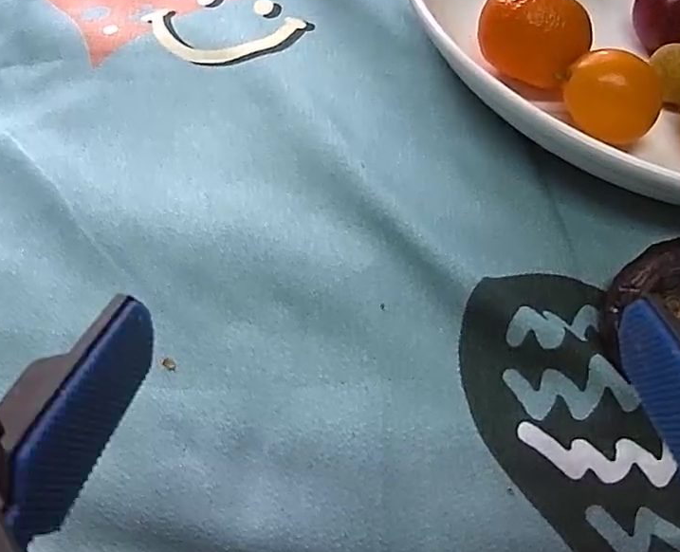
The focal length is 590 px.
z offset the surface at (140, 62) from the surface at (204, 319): 2 in
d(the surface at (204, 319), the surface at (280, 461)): 2 in
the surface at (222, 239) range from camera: 8 in
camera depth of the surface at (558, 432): 6 in
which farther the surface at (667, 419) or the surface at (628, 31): The surface at (628, 31)
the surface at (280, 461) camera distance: 6 in
